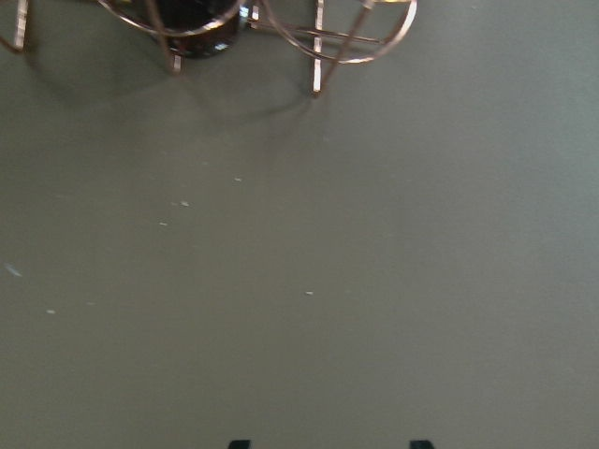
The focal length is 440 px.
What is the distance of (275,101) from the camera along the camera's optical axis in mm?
285

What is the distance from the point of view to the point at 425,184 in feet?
0.988

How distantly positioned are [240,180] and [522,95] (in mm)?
216

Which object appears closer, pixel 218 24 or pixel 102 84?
pixel 218 24

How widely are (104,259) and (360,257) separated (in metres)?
0.161

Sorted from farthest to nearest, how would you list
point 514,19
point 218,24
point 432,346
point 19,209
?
point 514,19 → point 432,346 → point 19,209 → point 218,24

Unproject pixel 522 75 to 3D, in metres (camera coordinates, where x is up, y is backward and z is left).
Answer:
(0.112, -0.319, -0.163)

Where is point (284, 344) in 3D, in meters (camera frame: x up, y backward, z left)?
(-0.075, -0.279, 0.010)

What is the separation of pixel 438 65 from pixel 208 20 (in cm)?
16.9

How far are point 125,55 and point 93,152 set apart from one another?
0.210 ft

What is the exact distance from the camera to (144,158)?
26.8 centimetres

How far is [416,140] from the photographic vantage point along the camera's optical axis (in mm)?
302

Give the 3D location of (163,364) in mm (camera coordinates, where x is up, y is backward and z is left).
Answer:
(-83, -264, 83)

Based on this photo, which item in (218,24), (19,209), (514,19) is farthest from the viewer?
(514,19)

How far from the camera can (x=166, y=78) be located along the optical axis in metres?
0.273

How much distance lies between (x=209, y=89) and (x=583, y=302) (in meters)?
0.306

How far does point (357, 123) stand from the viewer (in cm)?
29.5

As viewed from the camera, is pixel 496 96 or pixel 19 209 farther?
pixel 496 96

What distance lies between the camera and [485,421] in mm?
301

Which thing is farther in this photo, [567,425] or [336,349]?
[567,425]

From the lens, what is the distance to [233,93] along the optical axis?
11.02 inches

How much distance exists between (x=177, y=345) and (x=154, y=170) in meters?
0.108

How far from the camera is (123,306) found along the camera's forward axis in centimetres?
26.1
